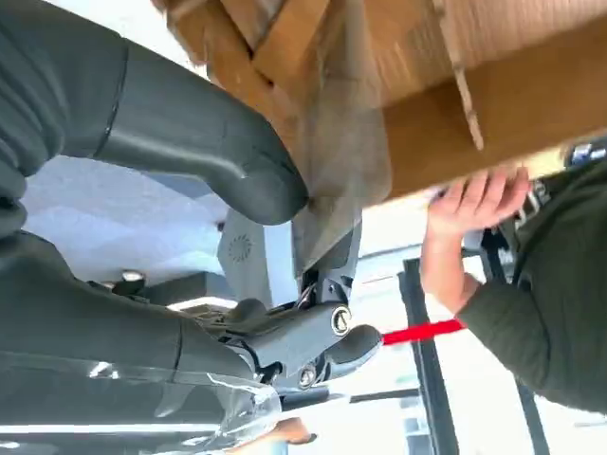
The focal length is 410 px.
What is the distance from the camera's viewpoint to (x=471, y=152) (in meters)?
0.234

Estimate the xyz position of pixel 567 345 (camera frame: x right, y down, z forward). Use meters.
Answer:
(0.439, 0.196, 0.667)

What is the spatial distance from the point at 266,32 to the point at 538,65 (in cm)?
15.5

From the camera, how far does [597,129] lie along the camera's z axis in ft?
0.682

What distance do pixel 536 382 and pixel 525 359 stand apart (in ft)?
0.141

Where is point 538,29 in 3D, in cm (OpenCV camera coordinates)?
(12.5, -10.5, 21.5)

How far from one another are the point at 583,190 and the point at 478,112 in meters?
0.628

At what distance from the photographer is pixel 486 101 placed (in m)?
0.240

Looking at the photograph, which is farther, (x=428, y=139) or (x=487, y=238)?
(x=487, y=238)

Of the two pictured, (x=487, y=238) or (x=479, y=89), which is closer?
(x=479, y=89)

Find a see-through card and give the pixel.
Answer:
(339,180)

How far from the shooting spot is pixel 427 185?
0.242 meters

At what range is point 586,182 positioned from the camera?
0.729 m

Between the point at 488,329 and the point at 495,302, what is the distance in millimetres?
48

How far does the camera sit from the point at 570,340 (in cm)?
66.7

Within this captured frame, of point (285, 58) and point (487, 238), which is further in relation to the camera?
point (487, 238)

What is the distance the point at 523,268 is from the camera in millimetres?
774

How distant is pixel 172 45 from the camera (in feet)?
0.819
